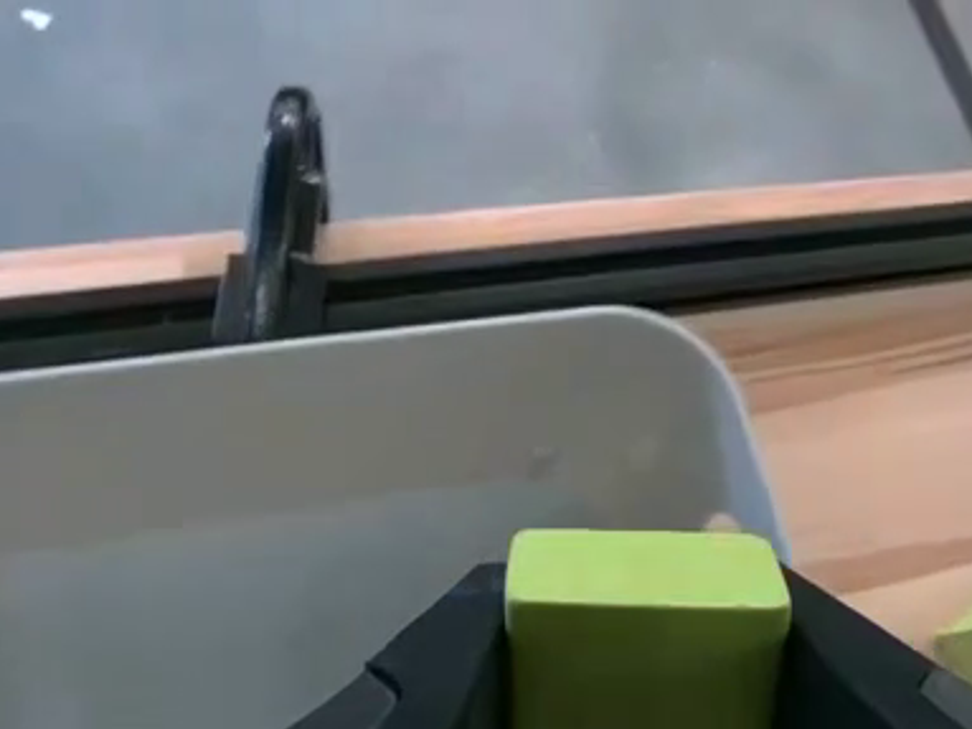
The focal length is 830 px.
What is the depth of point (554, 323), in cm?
15.9
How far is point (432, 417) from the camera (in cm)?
18.4
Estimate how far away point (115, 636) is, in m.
0.194
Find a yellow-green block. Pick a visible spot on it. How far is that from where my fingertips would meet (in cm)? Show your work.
Where the fingertips would meet: pixel (629, 609), depth ≈ 11.0 cm
Yellow-green block: pixel (645, 610), depth ≈ 8.5 cm
Forward = object depth − fingertip depth = 8.5 − 11.0 = -2.5 cm
Right of the fingertips ≈ -0.1 cm
Down from the fingertips ≈ -0.4 cm
Straight-line distance = √(forward² + right² + down²) = √((-2.5)² + (-0.1)² + (-0.4)²) = 2.5 cm
